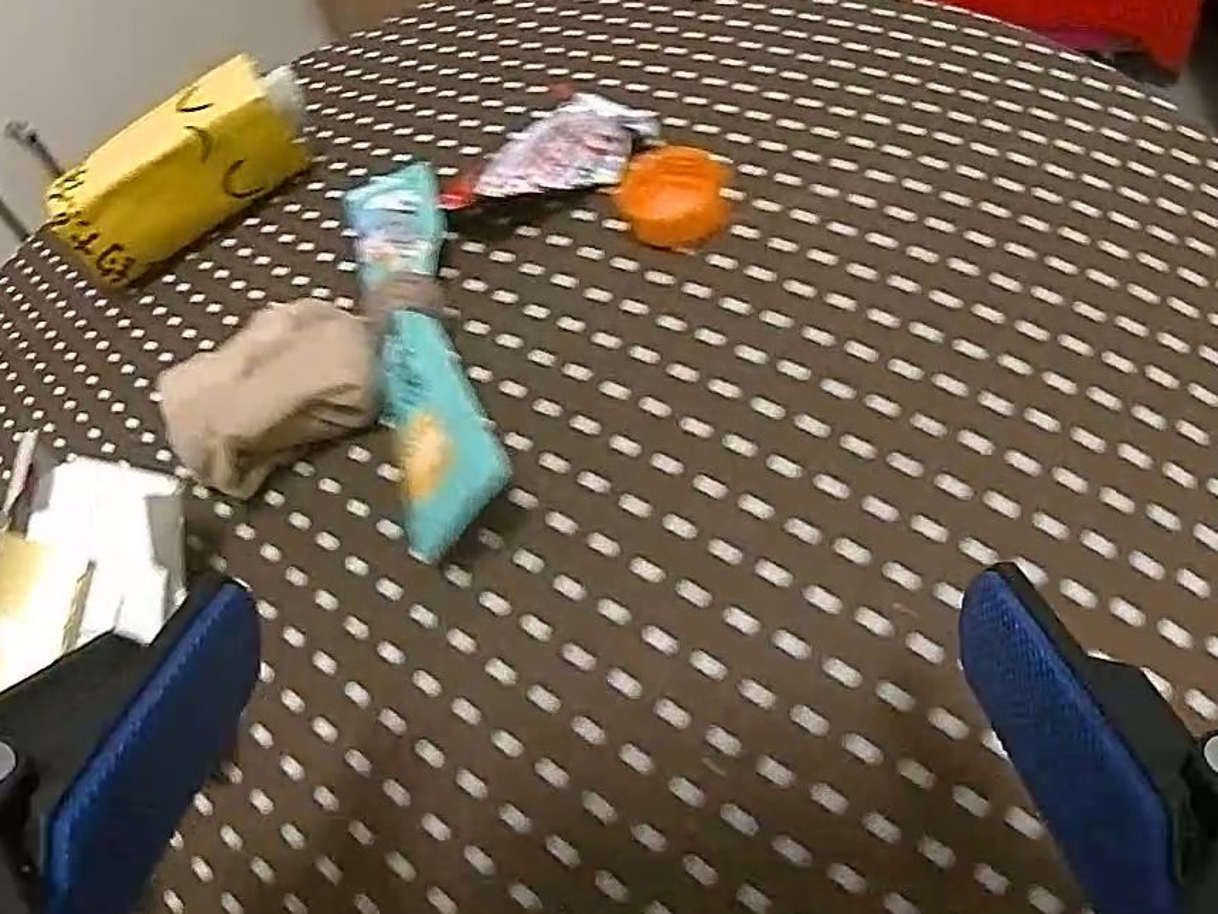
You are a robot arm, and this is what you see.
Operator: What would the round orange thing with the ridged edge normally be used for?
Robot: Closing a bottle or jar
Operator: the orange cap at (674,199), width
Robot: 3.2 centimetres
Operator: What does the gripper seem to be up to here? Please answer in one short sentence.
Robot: It seems to be approaching a tabletop of scattered small items, perhaps to pick one up.
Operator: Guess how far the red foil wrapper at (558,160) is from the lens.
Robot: 25.7 centimetres
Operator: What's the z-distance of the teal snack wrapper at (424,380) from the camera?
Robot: 19.6 centimetres
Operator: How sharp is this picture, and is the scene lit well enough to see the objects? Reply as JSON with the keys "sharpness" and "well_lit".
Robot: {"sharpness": "somewhat blurry", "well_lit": true}
